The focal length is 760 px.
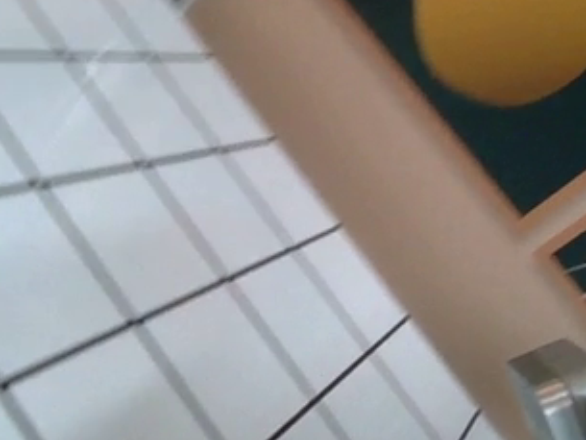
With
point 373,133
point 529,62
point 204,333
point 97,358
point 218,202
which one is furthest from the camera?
point 373,133

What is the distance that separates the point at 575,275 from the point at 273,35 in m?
0.374

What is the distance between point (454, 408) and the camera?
0.626 m

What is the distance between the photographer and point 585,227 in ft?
2.225

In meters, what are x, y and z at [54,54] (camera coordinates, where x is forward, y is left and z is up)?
(0.537, 0.169, 0.117)

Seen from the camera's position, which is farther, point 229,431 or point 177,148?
point 177,148

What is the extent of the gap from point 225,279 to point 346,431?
5.12 inches

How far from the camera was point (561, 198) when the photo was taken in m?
0.682

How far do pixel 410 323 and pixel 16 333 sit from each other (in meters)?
0.384

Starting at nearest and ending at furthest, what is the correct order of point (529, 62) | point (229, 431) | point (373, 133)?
point (229, 431)
point (529, 62)
point (373, 133)

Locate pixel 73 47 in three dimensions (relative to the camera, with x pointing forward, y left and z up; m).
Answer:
(0.561, 0.162, 0.128)

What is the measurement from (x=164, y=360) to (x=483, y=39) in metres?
0.431

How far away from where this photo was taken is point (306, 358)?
1.722 ft

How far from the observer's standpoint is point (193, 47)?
0.703 meters

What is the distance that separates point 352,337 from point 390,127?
0.241m

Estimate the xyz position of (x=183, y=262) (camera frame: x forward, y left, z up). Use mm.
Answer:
(495, 71, -28)

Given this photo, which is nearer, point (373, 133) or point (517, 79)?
point (517, 79)

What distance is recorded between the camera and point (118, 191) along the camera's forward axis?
0.493 meters

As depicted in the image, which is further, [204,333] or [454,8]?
[454,8]

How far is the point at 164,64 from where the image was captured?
64.3cm

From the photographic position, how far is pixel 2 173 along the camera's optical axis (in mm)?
429

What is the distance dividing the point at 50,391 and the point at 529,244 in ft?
1.578

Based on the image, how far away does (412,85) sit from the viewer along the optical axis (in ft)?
2.376
